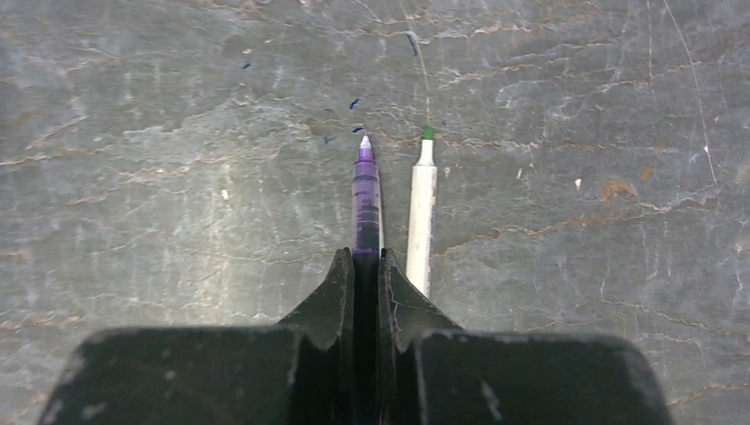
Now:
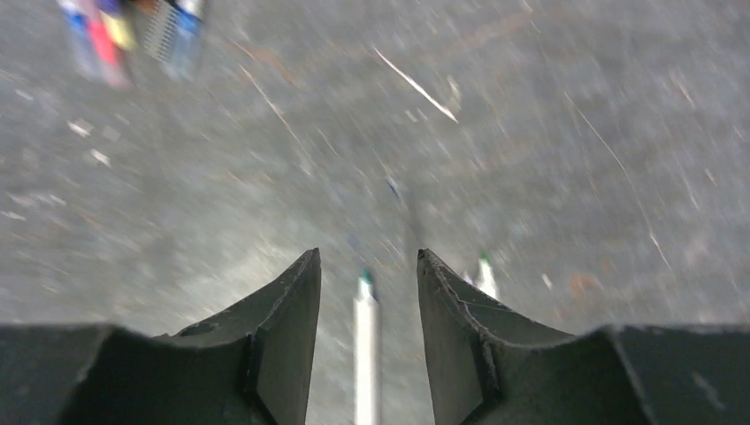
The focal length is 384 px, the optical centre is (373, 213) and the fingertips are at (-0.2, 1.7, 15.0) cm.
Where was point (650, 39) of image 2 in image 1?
out of view
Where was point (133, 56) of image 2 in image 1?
out of view
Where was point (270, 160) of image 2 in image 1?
out of view
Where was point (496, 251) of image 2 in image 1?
[525, 135]
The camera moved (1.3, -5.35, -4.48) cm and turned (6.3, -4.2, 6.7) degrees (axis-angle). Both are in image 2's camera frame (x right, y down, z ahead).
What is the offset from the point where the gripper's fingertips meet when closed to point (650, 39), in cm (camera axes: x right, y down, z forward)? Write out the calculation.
In image 1: out of view, so can't triangulate
Depth by eye ≈ 24.4 cm
Right of the camera ≈ 17.9 cm
Down from the camera ≈ -11.2 cm
Offset = (right, down, depth) − fingertips = (17.9, -11.2, 24.4) − (-0.2, 1.7, 15.0) = (18.1, -12.9, 9.4) cm
Between the fingers? no
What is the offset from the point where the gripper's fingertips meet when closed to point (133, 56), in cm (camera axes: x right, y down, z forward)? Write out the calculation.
In image 1: out of view, so can't triangulate
Depth by eye ≈ 25.9 cm
Right of the camera ≈ -16.3 cm
Down from the camera ≈ -10.8 cm
Offset = (right, down, depth) − fingertips = (-16.3, -10.8, 25.9) − (-0.2, 1.7, 15.0) = (-16.1, -12.5, 10.9) cm
Between the fingers? no
